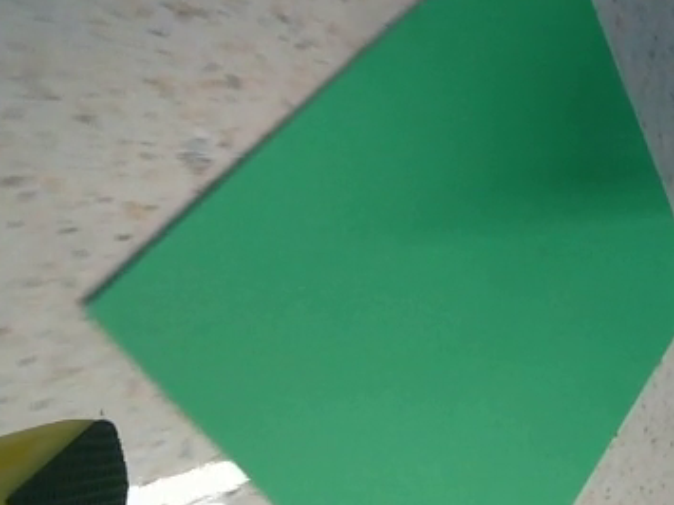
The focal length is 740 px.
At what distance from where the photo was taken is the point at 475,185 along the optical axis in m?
0.23

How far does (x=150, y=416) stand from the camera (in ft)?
0.58

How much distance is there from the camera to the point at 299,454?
0.20m

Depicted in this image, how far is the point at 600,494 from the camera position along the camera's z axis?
11.51 inches

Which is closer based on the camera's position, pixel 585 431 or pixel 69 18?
pixel 69 18

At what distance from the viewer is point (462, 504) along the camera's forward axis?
0.24 m

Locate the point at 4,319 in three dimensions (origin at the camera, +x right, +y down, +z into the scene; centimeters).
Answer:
(-6.6, 1.3, 15.5)

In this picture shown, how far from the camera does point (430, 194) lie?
217mm

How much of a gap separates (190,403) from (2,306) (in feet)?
0.16

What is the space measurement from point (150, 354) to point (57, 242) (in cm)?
3.4

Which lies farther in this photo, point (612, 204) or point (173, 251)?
point (612, 204)

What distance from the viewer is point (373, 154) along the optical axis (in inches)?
7.98

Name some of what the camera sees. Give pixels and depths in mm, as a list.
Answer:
- paper (416, 283): 219 mm

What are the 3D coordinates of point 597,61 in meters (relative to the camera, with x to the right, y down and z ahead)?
(0.093, -0.068, 0.254)

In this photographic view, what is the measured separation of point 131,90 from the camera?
0.16 m
